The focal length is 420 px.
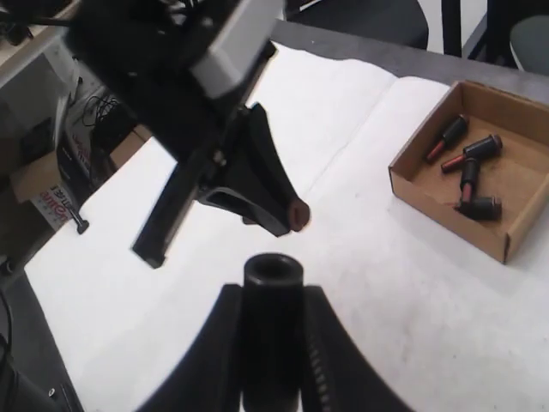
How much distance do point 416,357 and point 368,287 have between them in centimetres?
7.9

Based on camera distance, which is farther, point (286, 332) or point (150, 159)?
point (150, 159)

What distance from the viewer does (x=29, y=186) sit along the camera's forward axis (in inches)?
55.68

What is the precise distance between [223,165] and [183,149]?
0.032 meters

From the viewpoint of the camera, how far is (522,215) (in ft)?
1.246

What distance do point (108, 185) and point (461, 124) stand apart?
0.547 m

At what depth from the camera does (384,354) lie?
1.257ft

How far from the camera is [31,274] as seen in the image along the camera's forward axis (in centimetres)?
63.3

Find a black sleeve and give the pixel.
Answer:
[274,274]

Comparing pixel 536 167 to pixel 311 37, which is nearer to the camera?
pixel 536 167

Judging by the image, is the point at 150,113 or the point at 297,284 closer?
the point at 297,284

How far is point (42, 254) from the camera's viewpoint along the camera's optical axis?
65.3 centimetres

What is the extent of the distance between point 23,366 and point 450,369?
0.486 meters

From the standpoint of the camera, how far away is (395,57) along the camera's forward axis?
661mm

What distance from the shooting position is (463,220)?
41.0 cm

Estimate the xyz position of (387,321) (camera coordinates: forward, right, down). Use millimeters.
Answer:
(400, 99, 126)

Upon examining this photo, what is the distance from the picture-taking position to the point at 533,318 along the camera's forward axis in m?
0.356

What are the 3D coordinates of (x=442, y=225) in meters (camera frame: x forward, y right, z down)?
(0.443, 0.167, 0.040)
